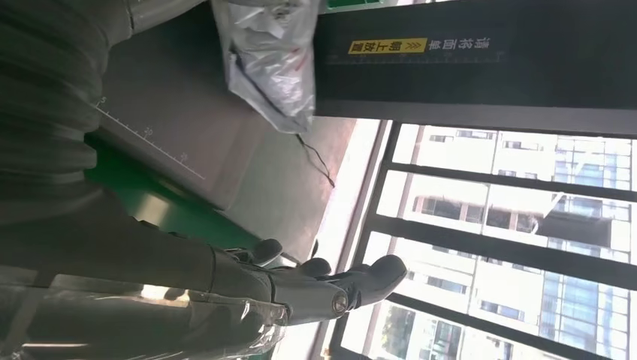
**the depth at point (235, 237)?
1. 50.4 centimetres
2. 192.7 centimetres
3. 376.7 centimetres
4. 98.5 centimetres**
1

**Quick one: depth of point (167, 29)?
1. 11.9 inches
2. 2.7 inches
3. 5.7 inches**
1

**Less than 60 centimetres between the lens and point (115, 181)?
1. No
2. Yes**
2

